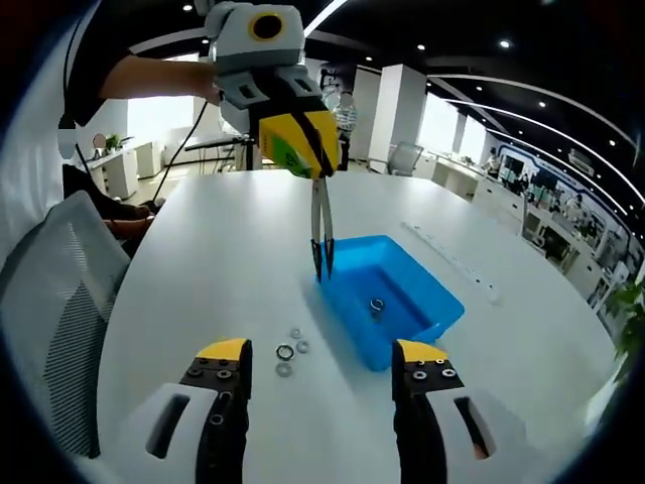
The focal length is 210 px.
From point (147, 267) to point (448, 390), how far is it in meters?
0.373

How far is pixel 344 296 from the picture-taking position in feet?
0.718

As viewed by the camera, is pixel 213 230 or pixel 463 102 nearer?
pixel 213 230

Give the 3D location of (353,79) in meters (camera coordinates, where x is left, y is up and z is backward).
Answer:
(-0.248, 1.416, -1.380)

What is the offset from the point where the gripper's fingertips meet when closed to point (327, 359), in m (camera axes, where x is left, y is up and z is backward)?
(0.001, -0.050, -0.066)

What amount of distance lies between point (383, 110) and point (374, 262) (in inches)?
173.22

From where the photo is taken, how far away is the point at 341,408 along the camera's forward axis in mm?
147

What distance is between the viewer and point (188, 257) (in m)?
0.284

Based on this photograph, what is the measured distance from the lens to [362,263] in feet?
1.028

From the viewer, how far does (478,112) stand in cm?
387.8

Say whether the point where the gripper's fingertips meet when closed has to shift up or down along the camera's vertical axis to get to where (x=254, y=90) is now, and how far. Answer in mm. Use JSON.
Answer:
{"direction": "up", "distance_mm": 176}

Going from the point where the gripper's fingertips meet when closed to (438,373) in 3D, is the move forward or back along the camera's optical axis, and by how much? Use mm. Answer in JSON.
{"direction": "back", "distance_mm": 57}

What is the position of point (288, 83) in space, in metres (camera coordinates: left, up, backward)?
(0.028, 0.129, -0.130)

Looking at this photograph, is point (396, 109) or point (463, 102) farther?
point (463, 102)

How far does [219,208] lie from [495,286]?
2.008ft

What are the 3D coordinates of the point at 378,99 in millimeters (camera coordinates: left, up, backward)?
(-1149, 3103, -3601)

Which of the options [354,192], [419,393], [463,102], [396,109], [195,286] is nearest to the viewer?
[419,393]

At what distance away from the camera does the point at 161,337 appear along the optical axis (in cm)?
16.7

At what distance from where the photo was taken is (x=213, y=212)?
0.417 m

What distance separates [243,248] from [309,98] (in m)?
0.256

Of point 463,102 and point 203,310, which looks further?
point 463,102

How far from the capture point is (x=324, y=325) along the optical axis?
0.746 feet

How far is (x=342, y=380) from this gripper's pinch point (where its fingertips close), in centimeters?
8.1

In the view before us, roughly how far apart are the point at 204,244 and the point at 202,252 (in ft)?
0.076

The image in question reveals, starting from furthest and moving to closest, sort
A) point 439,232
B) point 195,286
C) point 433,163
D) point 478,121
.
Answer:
point 478,121, point 433,163, point 439,232, point 195,286

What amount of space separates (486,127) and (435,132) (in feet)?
7.402

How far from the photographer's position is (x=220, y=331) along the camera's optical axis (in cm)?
19.7
